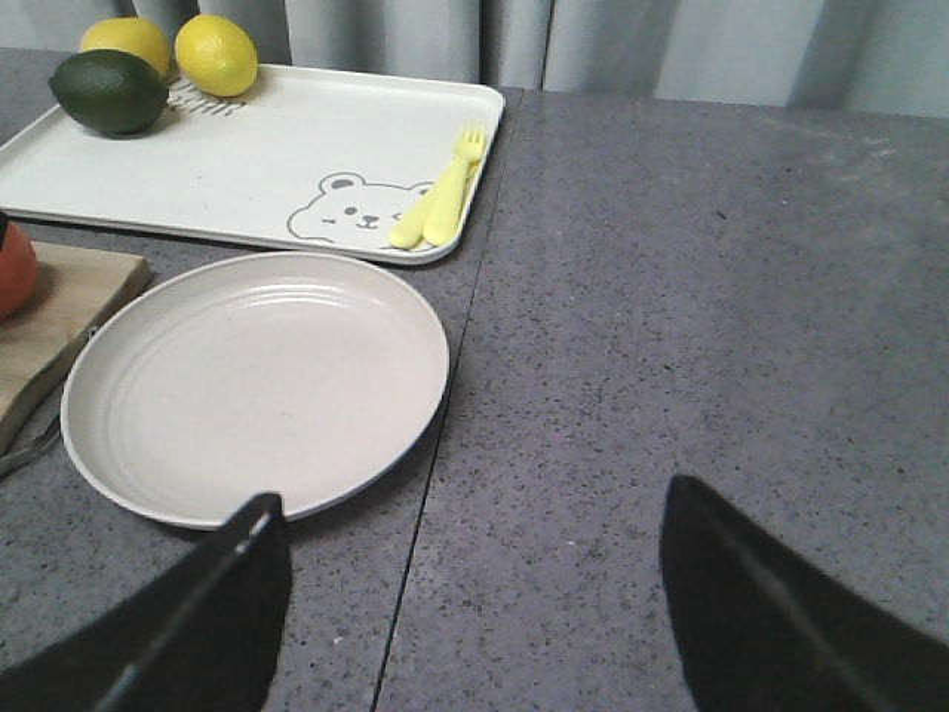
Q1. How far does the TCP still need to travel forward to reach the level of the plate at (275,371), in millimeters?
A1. approx. 290 millimeters

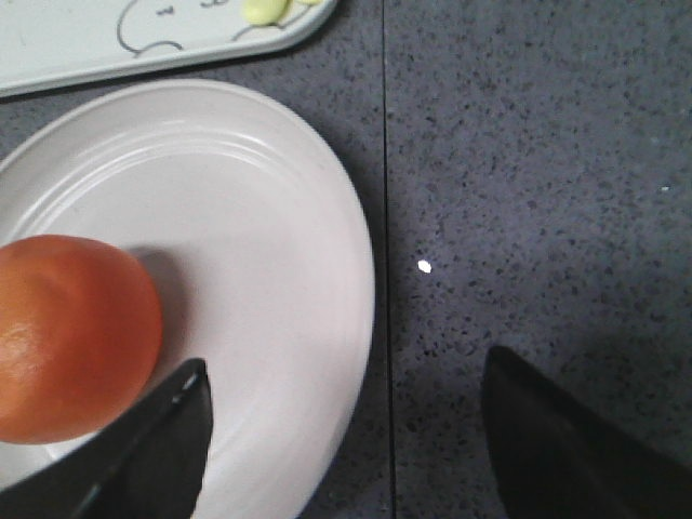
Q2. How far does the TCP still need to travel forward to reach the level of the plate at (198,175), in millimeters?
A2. approx. 129 millimeters

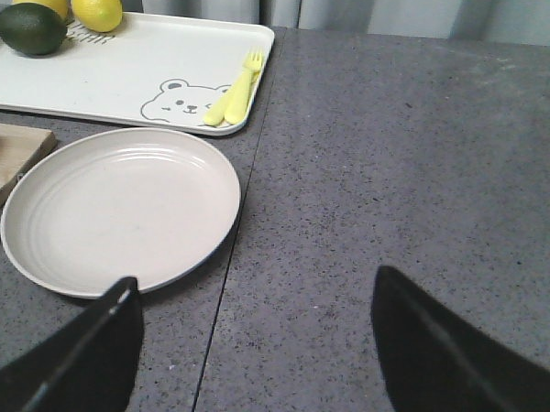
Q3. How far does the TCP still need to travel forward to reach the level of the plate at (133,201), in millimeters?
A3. approx. 290 millimeters

